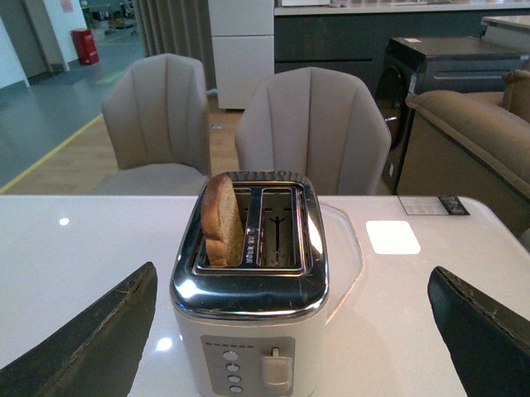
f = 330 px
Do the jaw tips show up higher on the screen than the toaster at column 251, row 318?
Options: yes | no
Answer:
yes
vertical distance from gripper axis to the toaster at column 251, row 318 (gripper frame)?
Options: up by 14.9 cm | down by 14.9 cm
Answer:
down by 14.9 cm
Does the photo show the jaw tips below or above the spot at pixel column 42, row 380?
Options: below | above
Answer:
above
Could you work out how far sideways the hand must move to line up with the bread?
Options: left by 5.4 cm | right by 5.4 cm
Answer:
left by 5.4 cm
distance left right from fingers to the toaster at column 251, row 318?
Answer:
left by 2.0 cm
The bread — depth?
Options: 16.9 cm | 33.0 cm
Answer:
33.0 cm
